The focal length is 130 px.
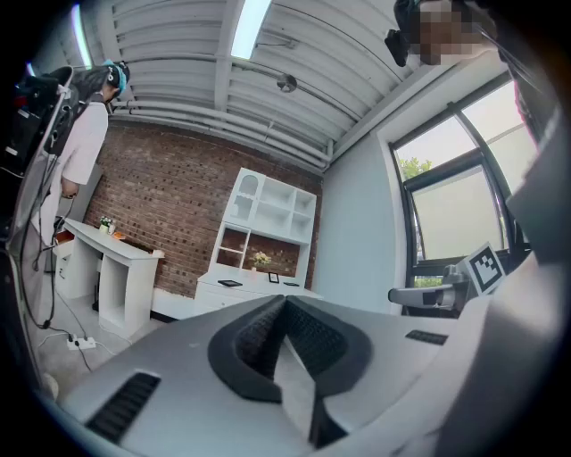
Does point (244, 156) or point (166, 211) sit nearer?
point (166, 211)

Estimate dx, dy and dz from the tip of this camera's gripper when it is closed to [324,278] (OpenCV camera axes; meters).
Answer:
(0.497, 0.596, 1.516)

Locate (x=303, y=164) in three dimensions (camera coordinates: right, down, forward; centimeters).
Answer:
(31.8, -105.1, 212.0)

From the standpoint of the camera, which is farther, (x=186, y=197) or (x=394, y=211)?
(x=186, y=197)

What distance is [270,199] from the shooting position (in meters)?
1.692

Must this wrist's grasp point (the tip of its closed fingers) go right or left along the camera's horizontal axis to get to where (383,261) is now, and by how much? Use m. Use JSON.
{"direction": "right", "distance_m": 0.858}

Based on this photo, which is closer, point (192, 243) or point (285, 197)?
point (192, 243)

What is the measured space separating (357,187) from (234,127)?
69.91 inches

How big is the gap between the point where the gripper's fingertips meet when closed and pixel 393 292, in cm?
17.8

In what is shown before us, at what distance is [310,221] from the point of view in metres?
1.631

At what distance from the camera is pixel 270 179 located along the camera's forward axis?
1509mm

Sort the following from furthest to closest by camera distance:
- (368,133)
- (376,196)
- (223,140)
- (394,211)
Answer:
(223,140), (368,133), (376,196), (394,211)

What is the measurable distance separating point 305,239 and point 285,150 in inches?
49.99

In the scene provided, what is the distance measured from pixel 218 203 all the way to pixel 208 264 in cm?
72.4

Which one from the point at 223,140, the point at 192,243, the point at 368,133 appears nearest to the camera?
the point at 192,243

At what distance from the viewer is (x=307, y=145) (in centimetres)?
165.0

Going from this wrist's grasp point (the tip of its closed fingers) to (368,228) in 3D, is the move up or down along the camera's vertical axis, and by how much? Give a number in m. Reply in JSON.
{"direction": "up", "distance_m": 0.047}

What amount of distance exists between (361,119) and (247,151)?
1.704 meters

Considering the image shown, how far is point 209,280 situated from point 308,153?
6.628 ft

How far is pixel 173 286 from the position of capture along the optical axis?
1159mm

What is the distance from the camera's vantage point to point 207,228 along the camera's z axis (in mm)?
1432

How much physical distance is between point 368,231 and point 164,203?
2294mm

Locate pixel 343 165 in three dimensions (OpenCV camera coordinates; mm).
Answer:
(891, -934, 1832)

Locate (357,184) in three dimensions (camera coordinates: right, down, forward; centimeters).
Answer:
(90.9, -54.1, 152.8)

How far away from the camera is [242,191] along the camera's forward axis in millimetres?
1363

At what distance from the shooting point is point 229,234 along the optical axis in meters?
1.507

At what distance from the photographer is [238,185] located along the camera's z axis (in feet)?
4.406
